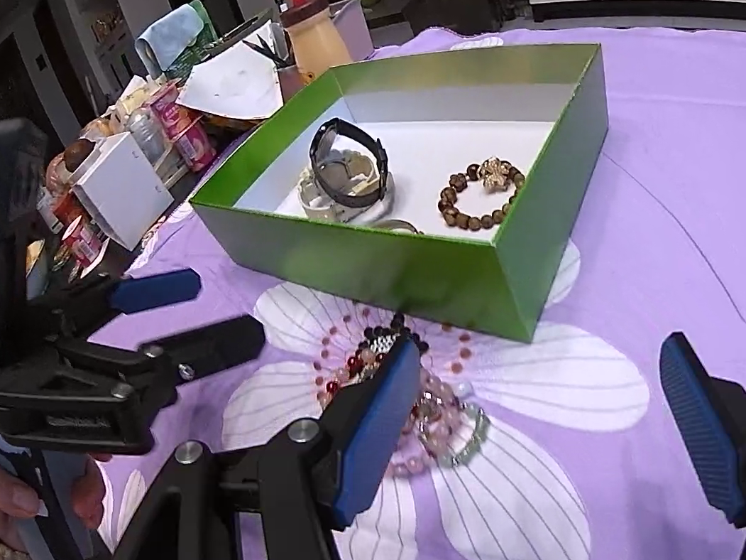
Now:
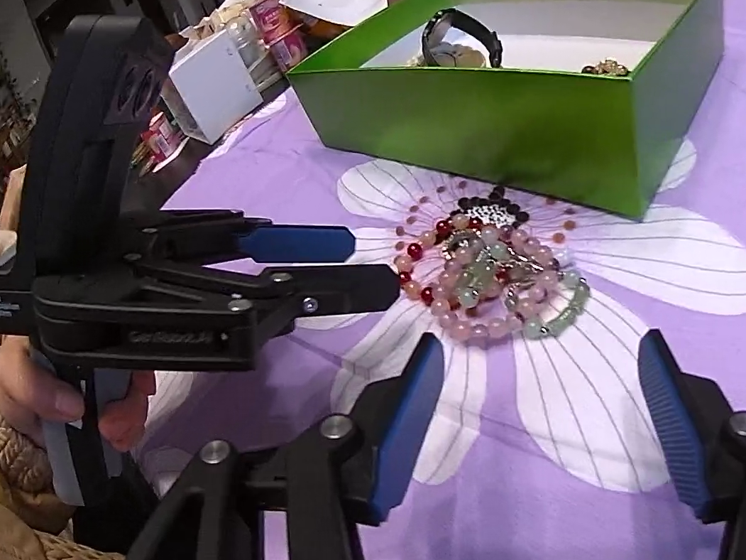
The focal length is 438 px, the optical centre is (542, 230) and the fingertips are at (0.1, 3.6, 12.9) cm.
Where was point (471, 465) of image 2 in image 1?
out of view
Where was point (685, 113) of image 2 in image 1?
[568, 213]
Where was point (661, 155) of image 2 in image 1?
[546, 267]
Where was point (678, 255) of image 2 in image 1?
[566, 376]
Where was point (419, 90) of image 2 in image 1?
[309, 227]
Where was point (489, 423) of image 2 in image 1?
[424, 544]
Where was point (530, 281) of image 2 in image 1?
[437, 414]
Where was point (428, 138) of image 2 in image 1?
[328, 263]
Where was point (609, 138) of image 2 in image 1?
[490, 269]
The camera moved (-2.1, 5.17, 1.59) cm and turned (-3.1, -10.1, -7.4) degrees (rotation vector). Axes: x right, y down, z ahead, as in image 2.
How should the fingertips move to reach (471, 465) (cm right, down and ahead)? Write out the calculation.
In image 1: out of view, so can't triangulate
Depth by eye ≈ 13.9 cm
Right of the camera ≈ -2.5 cm
Down from the camera ≈ 8.4 cm
Offset = (right, down, depth) - fingertips = (-2.5, 8.4, 13.9) - (0.1, 3.6, 12.9) = (-2.6, 4.8, 1.0) cm
Between the fingers? no
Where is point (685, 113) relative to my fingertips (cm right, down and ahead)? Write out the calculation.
In image 1: (568, 213)
Lens distortion: too large to triangulate
Depth by eye ≈ 23.3 cm
Right of the camera ≈ 8.1 cm
Down from the camera ≈ -6.6 cm
Offset = (right, down, depth) - fingertips = (8.1, -6.6, 23.3) - (0.1, 3.6, 12.9) = (8.0, -10.2, 10.4) cm
Between the fingers? no
